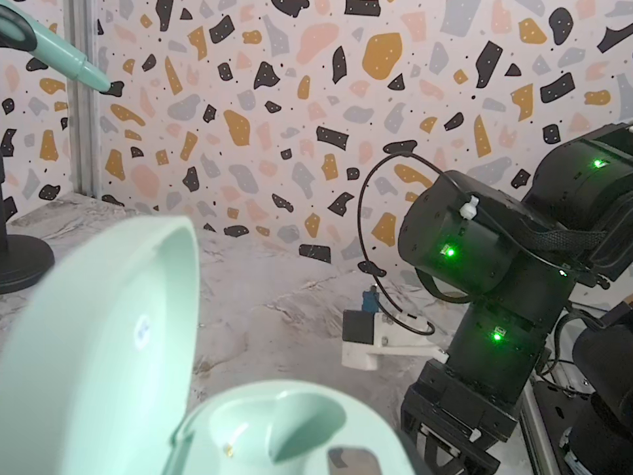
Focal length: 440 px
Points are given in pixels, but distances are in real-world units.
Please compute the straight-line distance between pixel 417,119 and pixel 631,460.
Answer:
452 millimetres
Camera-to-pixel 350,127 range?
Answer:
691 millimetres
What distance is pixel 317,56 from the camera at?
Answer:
659 millimetres
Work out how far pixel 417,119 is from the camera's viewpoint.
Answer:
672 millimetres
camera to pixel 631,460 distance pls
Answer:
399 millimetres
